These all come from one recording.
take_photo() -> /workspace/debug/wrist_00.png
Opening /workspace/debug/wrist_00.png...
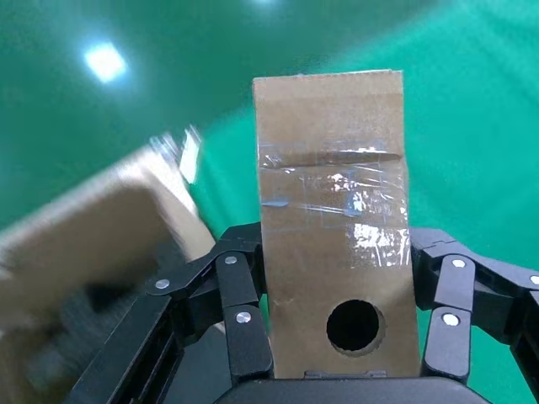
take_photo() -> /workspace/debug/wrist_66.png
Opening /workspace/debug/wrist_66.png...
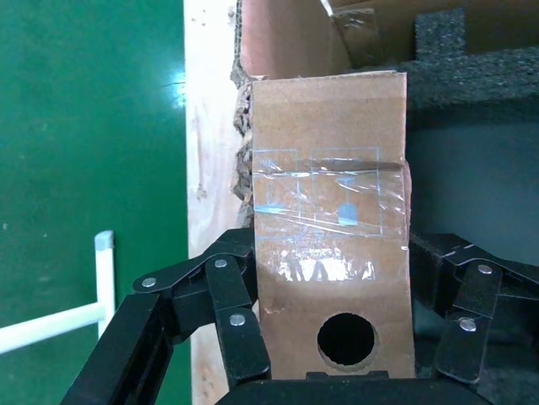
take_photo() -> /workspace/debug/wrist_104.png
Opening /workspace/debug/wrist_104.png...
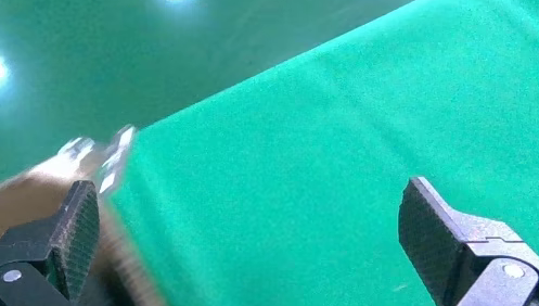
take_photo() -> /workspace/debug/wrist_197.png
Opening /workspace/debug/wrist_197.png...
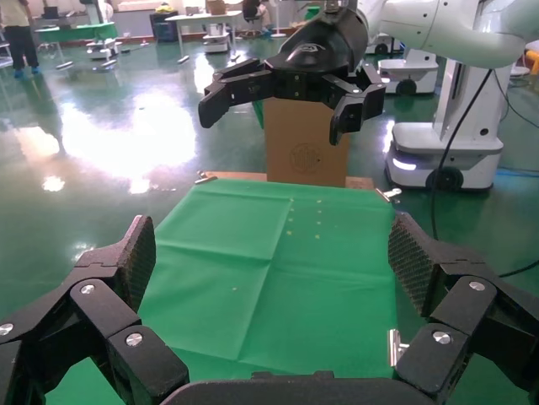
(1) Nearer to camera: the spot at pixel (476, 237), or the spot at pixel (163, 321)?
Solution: The spot at pixel (163, 321)
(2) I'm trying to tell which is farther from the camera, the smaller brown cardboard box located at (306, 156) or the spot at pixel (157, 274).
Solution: The smaller brown cardboard box located at (306, 156)
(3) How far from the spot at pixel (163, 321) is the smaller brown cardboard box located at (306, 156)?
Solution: 121.6 cm
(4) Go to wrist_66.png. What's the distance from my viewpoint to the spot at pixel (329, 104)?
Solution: 12.7 cm
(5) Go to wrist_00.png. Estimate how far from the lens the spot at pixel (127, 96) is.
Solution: 60.2 cm
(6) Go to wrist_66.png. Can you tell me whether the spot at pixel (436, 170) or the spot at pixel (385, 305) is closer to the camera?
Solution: The spot at pixel (385, 305)
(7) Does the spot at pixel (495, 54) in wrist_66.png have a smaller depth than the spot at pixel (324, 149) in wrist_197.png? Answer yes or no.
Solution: Yes
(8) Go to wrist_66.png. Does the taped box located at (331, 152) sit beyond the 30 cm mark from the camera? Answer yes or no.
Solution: No
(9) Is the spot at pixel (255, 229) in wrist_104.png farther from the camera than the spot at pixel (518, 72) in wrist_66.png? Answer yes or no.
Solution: Yes
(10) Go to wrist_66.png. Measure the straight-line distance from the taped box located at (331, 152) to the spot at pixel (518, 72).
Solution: 25.2 cm
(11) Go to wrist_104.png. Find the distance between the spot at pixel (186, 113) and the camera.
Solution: 50.7 cm
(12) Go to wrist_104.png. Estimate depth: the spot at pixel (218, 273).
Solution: 43.7 cm
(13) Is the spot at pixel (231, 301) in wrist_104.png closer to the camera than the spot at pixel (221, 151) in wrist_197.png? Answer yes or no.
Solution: Yes
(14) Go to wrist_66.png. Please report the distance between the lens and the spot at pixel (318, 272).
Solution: 13.1 cm
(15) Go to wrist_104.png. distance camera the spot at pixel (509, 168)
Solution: 52.6 cm
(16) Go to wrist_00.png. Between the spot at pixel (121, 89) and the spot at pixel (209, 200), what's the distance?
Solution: 23.5 cm
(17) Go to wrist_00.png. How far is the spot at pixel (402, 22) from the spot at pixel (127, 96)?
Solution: 47.2 cm
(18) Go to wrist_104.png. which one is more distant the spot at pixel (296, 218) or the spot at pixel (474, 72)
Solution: The spot at pixel (474, 72)
